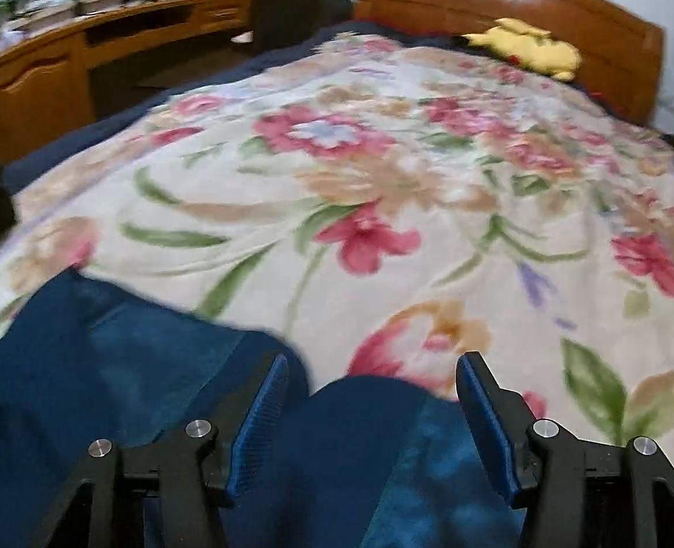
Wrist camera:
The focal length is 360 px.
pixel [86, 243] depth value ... 28.3 centimeters
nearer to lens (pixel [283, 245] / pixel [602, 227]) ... pixel [283, 245]
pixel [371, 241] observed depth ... 30.9 centimeters
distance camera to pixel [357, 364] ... 22.0 centimeters
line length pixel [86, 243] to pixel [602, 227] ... 56.9 centimeters
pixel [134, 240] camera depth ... 28.9 centimeters
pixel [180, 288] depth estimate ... 25.6 centimeters
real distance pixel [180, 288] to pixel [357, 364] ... 14.3 centimeters
